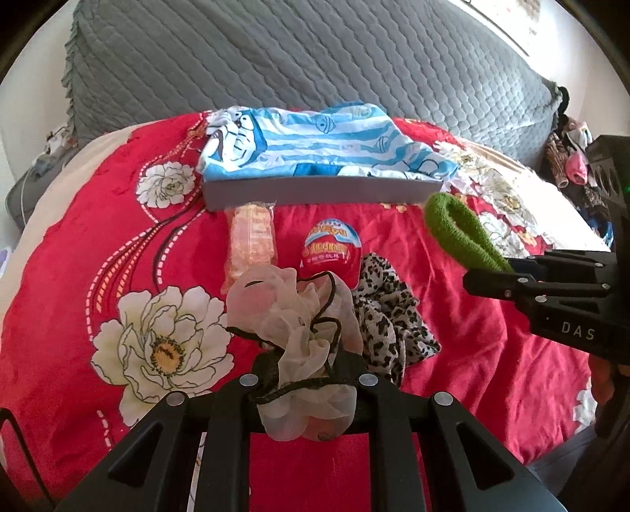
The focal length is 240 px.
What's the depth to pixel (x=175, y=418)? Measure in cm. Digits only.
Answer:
5.6
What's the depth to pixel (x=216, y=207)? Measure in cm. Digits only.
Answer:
24.7
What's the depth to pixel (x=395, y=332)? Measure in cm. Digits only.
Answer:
14.3
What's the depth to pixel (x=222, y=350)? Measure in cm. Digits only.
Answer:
16.2
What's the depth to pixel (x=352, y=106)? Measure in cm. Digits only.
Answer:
37.7
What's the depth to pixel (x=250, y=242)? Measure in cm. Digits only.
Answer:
19.8
